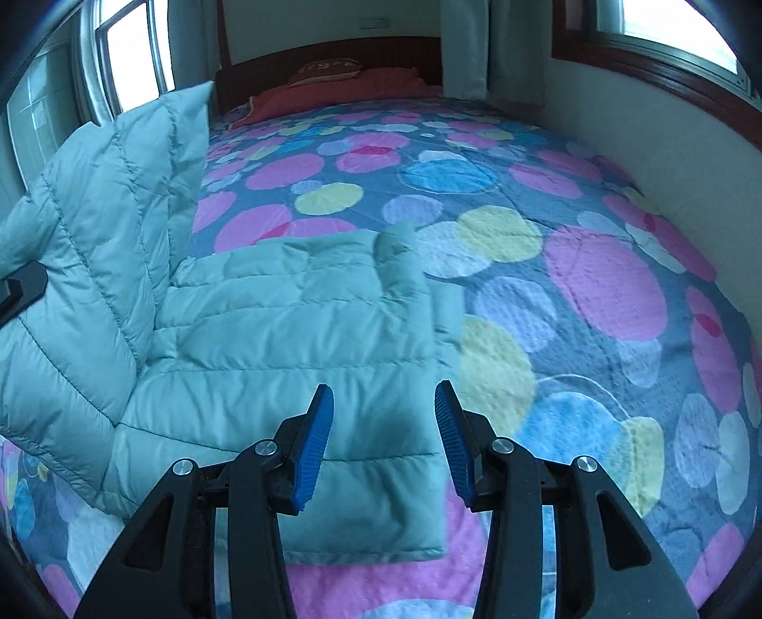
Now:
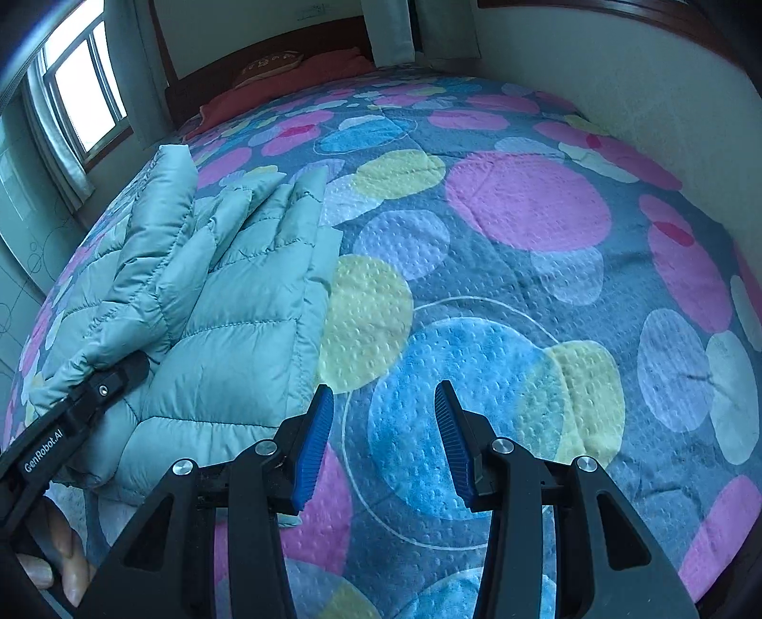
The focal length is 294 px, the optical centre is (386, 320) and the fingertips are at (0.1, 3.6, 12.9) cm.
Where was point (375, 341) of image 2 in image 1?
[505, 407]
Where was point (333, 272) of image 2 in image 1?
[462, 333]
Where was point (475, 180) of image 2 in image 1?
[568, 256]
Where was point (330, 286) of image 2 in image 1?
[460, 347]
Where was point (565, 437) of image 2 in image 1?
[629, 488]
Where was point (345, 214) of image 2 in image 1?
[458, 268]
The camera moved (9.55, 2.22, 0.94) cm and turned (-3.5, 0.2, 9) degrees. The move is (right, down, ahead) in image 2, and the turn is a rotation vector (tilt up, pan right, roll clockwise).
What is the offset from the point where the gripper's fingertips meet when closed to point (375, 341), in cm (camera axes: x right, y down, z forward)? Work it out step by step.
In image 1: (505, 407)
Lens distortion: too large to triangulate
Depth by eye ≈ 17.7 cm
Right of the camera = (x − centre x) × depth ÷ focal length = (375 − 386) × 17.7 ÷ 294 = -0.7 cm
Down from the camera = (y − centre y) × depth ÷ focal length = (341 − 320) × 17.7 ÷ 294 = 1.3 cm
Offset = (right, down, depth) − fingertips = (-0.7, 1.3, 17.7) − (0.1, 3.6, 12.9) = (-0.8, -2.3, 4.8) cm
Would the fingertips close on that exact spot? no
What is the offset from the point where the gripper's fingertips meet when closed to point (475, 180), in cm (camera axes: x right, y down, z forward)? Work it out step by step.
In image 1: (568, 256)
Lens distortion: too large to triangulate
Depth by eye ≈ 25.5 cm
Right of the camera ≈ 8.7 cm
Down from the camera ≈ -13.8 cm
Offset = (right, down, depth) − fingertips = (8.7, -13.8, 25.5) − (0.1, 3.6, 12.9) = (8.6, -17.4, 12.6) cm
Would the fingertips close on that exact spot? no
